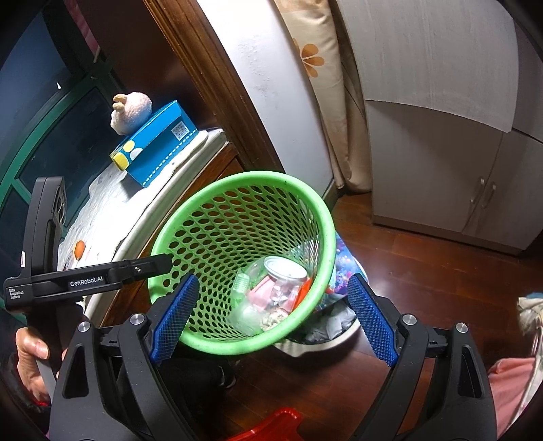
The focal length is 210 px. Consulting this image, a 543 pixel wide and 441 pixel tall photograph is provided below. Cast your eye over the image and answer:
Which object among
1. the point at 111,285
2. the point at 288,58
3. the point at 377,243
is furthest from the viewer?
the point at 377,243

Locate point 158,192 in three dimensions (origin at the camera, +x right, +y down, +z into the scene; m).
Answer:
(-0.191, -0.044, 0.310)

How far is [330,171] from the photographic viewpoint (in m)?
0.822

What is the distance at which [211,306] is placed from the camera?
1.185ft

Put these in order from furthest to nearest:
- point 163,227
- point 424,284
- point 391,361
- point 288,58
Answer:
point 424,284, point 288,58, point 163,227, point 391,361

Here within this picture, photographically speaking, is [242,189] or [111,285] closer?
[111,285]

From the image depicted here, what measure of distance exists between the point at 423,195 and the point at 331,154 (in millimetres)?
379

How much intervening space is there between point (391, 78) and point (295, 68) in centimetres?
30.4

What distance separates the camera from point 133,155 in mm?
284

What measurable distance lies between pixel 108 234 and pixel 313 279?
0.401 metres

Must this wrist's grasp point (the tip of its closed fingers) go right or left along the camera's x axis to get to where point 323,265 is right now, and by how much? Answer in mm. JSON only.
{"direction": "right", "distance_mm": 51}

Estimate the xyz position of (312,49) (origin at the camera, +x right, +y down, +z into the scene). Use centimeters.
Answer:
(9.9, -42.6, 39.1)

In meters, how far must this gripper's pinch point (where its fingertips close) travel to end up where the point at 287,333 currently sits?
0.091

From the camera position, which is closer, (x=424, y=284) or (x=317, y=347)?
(x=317, y=347)

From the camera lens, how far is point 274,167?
1.606 feet

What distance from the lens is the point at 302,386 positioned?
503 millimetres

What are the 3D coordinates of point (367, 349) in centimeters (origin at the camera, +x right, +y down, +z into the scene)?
(29.2, 40.1, 50.6)

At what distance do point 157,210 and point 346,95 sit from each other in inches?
23.92

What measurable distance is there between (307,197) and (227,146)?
0.213 meters

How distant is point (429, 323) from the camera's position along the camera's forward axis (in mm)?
458

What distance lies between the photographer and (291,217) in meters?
0.357

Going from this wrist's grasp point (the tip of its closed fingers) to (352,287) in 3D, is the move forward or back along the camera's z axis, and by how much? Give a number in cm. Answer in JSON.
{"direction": "back", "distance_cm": 2.5}

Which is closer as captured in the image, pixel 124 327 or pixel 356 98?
pixel 124 327

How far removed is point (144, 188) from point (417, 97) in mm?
560

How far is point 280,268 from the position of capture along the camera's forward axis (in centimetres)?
43.2

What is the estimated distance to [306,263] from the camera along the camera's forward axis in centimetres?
43.8

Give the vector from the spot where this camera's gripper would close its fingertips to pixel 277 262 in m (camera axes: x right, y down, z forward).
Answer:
(0.008, 0.057, 0.323)
